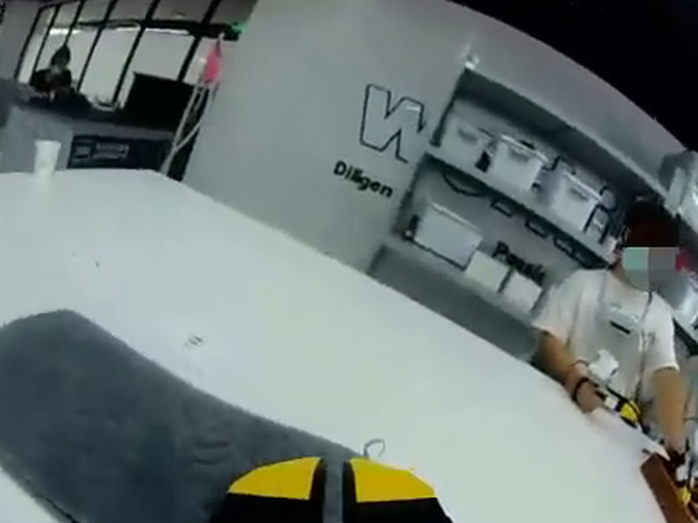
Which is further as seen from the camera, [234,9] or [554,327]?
[234,9]

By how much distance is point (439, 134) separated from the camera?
7.897 feet

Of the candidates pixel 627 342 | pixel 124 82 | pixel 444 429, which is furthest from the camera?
pixel 124 82

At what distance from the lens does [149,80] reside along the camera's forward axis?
319.4 centimetres

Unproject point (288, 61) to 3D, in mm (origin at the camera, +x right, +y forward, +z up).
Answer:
(-436, 2490, 1590)

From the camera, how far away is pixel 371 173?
2626 mm

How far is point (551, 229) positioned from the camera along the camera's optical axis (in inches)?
93.51

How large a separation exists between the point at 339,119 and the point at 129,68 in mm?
3119

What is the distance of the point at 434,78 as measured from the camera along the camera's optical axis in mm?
2399

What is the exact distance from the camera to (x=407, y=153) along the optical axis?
8.342 ft

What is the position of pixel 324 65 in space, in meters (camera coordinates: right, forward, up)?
(-0.160, 2.488, 1.534)

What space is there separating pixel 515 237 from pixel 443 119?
1002 millimetres

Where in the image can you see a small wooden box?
[688, 495]

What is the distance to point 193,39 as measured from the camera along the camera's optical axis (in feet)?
10.555

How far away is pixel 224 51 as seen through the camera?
2498mm

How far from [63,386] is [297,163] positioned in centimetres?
265.0

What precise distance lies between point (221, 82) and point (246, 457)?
3009 mm
